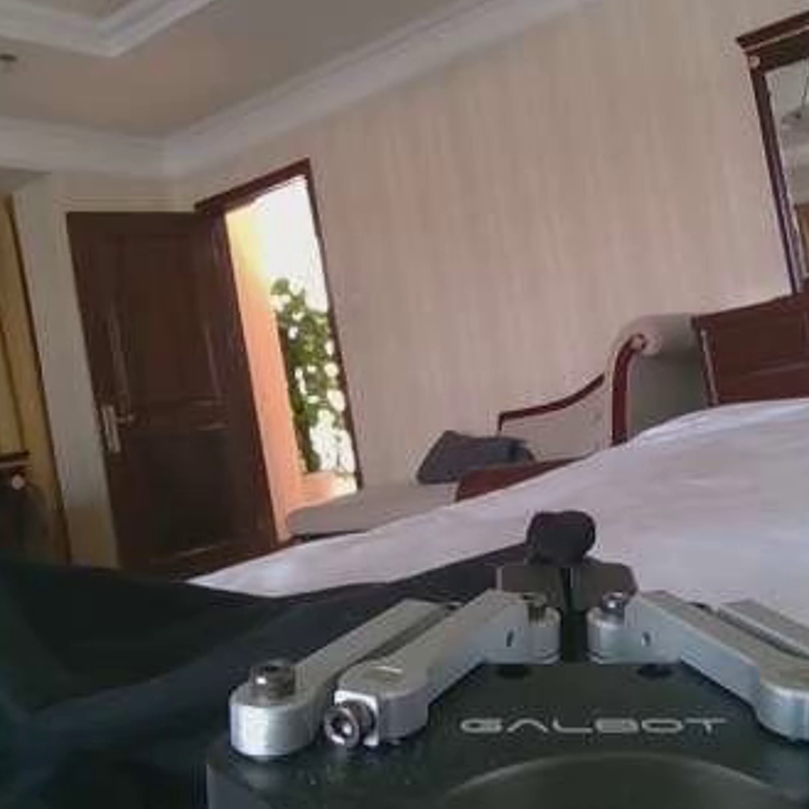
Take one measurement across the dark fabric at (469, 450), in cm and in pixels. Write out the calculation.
Real size ~ 45.2 cm
Edge pixels: (420, 464), (518, 438)
Apparent size = sqrt((518 - 420)**2 + (464 - 438)**2) = 101 px
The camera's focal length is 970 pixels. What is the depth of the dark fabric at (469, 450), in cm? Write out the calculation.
Distance from the camera = focal length * real size / apparent size = 970 * 45.2 / 101 = 434.1 cm
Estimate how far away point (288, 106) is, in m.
4.935
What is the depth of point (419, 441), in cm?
468.0
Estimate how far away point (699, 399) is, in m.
3.542
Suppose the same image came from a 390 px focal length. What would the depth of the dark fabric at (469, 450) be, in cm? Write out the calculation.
Distance from the camera = focal length * real size / apparent size = 390 * 45.2 / 101 = 174.5 cm
